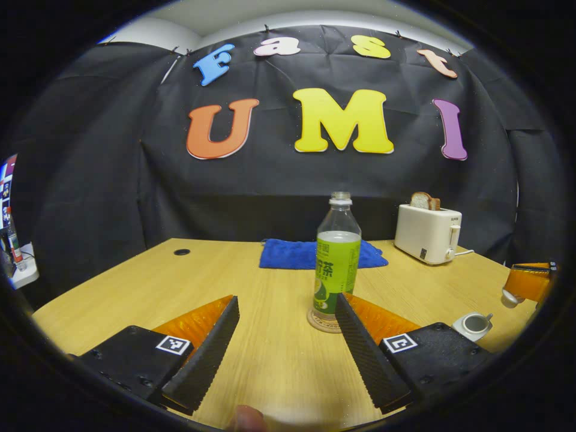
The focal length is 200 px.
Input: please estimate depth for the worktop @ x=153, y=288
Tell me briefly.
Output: Approximately 28.7 cm.
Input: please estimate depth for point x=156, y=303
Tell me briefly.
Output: Approximately 24.3 cm.
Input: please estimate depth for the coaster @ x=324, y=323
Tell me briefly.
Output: Approximately 22.5 cm.
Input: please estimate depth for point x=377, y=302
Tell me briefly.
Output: Approximately 27.1 cm.
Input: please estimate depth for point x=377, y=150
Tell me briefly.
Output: Approximately 53.6 cm.
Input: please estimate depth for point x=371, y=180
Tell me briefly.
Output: Approximately 55.2 cm.
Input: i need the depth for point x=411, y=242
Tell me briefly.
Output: About 44.9 cm.
